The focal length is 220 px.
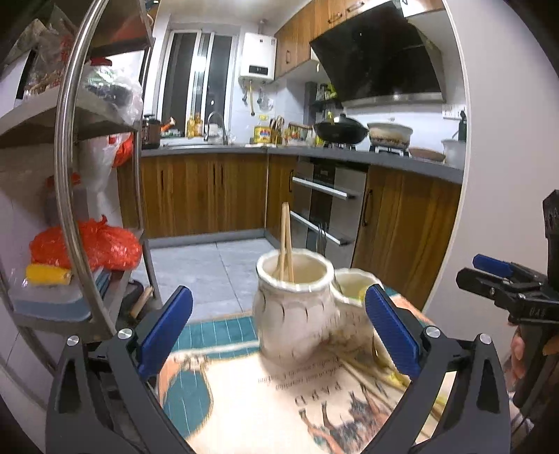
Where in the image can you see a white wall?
[507,175]

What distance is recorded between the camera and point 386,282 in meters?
0.709

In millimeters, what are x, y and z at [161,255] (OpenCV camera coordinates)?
(-884, 201, 1466)

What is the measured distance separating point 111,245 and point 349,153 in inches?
34.99

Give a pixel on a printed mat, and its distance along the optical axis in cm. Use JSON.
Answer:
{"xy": [266, 402], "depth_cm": 18.3}

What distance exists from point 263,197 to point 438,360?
1762 millimetres

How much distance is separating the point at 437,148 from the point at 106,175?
1698mm

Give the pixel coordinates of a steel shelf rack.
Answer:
(67, 196)

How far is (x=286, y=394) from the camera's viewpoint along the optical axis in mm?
195

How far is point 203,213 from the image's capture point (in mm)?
1615

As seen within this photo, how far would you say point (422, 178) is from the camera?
0.532 metres

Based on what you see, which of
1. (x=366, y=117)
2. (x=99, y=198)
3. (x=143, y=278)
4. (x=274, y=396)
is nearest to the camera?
(x=274, y=396)

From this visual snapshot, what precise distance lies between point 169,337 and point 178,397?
18.1 cm

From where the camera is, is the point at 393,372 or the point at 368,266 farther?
the point at 368,266

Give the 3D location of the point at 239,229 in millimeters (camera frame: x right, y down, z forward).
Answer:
(-320, 3, 1786)

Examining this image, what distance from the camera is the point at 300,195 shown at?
1250mm

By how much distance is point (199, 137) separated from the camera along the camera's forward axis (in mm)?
1848

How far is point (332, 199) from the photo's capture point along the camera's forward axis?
98.5cm

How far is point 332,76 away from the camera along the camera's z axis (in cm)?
127.9

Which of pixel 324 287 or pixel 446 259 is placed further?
pixel 446 259

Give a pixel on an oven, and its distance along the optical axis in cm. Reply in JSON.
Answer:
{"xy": [325, 206], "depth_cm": 104.1}
